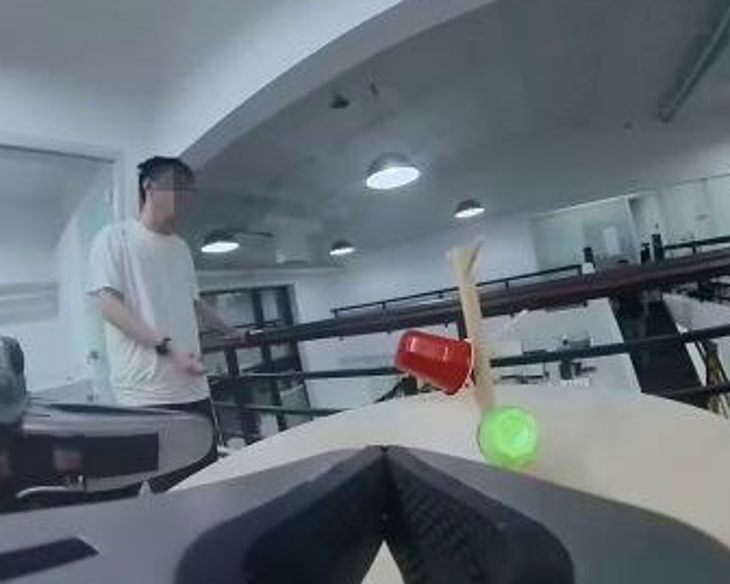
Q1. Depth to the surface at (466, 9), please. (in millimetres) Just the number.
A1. 1044

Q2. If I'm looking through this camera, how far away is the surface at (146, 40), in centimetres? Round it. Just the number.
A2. 196

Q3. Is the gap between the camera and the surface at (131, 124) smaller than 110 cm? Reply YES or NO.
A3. NO.

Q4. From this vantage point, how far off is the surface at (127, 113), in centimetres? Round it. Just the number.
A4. 197

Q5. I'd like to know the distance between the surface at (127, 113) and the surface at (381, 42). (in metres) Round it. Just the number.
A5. 1.98

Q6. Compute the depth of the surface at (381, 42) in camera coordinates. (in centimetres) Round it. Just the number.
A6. 122

